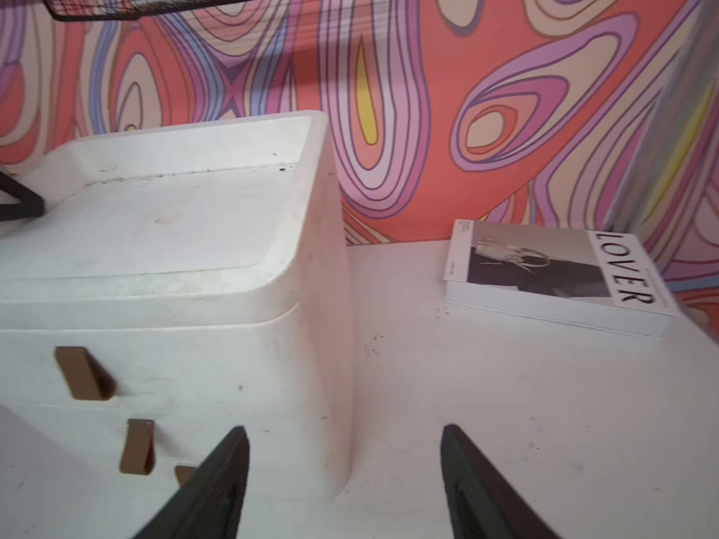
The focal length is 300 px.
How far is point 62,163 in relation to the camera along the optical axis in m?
0.276

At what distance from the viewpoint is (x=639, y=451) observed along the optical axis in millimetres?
305

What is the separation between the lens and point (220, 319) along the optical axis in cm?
15.2

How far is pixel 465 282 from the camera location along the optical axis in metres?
0.446

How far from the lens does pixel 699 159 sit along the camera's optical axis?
0.444 meters

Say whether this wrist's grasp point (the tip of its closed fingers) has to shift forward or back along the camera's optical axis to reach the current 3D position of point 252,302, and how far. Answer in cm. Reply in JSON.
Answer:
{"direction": "forward", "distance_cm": 5.1}

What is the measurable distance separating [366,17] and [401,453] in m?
0.549

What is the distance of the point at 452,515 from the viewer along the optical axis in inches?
3.47

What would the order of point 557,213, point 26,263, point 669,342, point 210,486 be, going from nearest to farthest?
1. point 210,486
2. point 26,263
3. point 669,342
4. point 557,213

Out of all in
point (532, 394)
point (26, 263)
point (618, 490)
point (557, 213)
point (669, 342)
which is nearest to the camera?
point (26, 263)

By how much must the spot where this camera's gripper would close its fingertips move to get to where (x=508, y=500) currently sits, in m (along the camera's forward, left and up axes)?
(-0.029, -0.035, 0.004)

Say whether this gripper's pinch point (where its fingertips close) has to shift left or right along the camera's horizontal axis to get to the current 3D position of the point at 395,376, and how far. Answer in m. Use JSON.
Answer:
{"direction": "right", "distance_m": 0.048}

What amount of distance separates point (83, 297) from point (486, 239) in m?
0.520

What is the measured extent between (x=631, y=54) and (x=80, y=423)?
778mm

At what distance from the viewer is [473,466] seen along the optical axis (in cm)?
7.7

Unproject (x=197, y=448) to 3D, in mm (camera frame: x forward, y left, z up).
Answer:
(237, 130, -134)

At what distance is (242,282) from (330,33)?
47.2cm

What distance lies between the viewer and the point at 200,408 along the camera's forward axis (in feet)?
0.653

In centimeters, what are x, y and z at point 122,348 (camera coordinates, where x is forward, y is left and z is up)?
(16.8, 13.7, -4.3)

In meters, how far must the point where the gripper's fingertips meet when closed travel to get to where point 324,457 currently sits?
0.176

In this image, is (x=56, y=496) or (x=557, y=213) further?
(x=557, y=213)

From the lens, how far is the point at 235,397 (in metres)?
0.190

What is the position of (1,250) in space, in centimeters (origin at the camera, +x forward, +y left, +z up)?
(21.3, 26.6, 1.3)

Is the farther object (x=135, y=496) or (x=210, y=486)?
(x=135, y=496)

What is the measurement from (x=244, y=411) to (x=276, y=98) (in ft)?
1.603

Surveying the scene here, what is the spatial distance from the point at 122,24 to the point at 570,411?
796 millimetres

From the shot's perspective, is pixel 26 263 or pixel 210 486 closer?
pixel 210 486
